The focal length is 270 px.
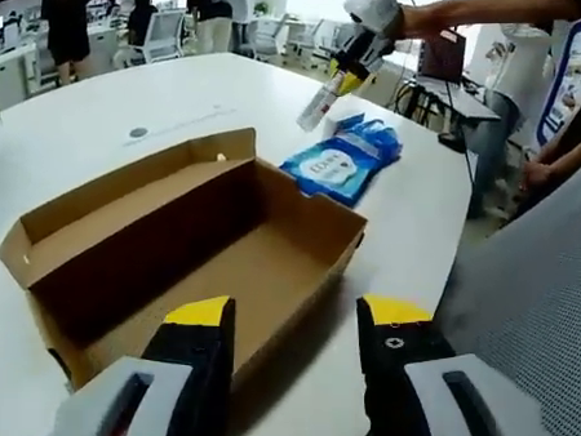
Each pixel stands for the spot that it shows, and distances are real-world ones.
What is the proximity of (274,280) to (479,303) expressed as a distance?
24.7cm

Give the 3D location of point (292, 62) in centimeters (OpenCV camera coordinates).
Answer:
(1.8, -251.4, 391.8)

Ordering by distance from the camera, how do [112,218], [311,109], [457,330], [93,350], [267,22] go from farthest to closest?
[267,22], [311,109], [112,218], [457,330], [93,350]

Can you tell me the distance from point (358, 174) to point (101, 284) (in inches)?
15.59

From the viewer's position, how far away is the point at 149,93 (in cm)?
64.4

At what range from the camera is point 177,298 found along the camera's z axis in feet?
0.866

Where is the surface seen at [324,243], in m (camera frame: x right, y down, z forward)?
(0.039, 0.030, 0.314)

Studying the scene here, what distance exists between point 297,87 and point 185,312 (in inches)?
34.32

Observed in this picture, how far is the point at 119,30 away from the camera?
6.606ft

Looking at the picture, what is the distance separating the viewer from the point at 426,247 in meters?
0.377

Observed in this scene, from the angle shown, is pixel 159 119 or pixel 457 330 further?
pixel 159 119

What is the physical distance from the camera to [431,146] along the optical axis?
654mm

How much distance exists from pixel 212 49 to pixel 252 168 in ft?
10.615

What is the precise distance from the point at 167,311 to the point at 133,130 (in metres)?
0.419

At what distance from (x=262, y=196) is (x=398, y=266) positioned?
0.667 ft

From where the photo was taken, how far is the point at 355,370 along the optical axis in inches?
9.39

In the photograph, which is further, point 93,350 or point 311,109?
point 311,109

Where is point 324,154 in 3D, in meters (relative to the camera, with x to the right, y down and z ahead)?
(0.060, -0.111, 0.463)

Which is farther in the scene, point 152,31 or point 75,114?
point 152,31

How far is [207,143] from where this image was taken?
37.7cm

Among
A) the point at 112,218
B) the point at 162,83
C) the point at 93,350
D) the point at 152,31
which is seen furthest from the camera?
the point at 152,31

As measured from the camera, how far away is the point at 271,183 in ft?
1.044

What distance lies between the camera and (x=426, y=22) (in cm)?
30.5
